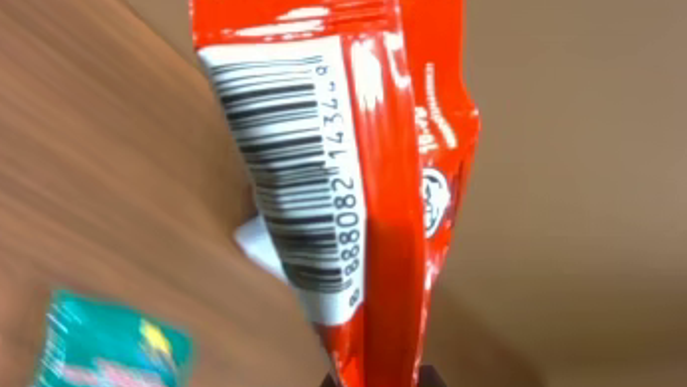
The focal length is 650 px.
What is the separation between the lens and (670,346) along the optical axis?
1.000 m

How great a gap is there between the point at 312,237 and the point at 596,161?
26.95 inches

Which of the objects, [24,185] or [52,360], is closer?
[52,360]

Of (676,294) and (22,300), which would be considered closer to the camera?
(22,300)

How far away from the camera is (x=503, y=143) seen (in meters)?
0.701

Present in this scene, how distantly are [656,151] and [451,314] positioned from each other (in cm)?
40.7

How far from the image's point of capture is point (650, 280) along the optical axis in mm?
861

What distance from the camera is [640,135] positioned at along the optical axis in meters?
0.651

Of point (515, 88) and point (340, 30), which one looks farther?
point (515, 88)

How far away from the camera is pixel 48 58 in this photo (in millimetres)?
566

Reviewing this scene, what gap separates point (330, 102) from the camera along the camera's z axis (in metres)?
0.069

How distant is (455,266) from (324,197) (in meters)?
0.877

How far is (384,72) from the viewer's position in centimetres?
7.0

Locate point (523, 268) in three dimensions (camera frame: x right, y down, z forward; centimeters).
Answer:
(25.4, 10.6, 89.7)

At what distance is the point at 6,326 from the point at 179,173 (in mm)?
213

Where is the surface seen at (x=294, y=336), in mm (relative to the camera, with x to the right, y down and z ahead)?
(-50, 151, 695)

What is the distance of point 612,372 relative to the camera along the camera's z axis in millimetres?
1071

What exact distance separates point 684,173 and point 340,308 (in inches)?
28.12

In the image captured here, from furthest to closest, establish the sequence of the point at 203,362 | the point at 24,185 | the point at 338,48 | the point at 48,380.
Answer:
the point at 203,362
the point at 24,185
the point at 48,380
the point at 338,48

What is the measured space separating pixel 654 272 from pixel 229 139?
584 mm

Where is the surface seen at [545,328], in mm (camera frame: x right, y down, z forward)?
(325, 217, 1025)

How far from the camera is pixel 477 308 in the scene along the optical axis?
1011 mm

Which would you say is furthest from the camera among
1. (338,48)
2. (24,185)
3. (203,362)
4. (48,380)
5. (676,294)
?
(676,294)
